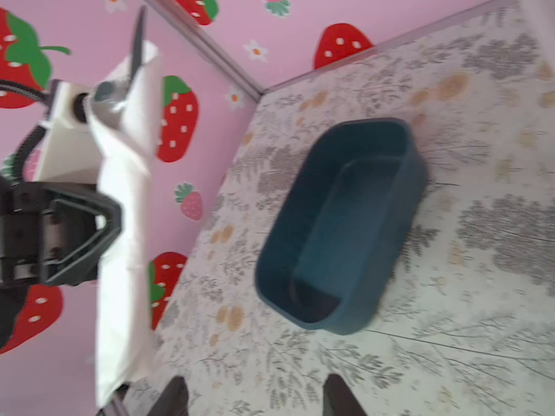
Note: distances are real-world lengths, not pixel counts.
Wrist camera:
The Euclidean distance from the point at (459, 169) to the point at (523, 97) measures 9 cm.
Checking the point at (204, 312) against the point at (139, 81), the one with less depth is the point at (139, 81).
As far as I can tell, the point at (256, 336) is 51 cm from the camera.
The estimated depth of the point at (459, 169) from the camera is 40 cm.
